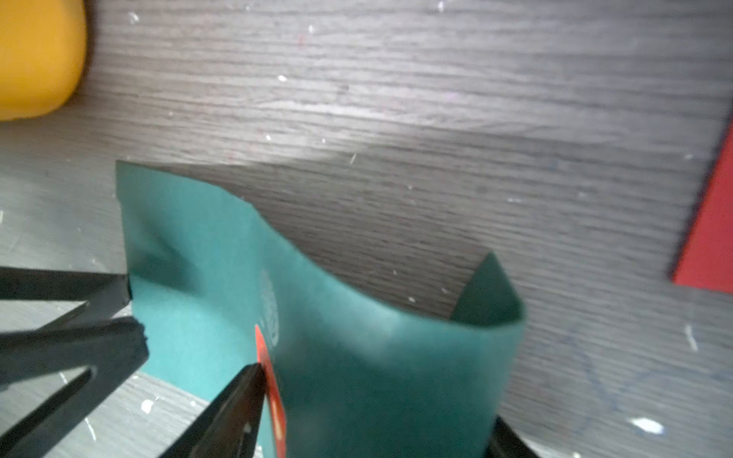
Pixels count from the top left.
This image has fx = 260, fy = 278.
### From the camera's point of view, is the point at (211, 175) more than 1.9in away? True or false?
True.

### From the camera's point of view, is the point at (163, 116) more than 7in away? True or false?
False.

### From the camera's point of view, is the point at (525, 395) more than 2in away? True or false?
True.

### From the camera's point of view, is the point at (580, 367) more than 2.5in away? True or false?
True.

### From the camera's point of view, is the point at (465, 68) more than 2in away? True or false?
True.

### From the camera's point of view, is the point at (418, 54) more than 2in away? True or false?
True.

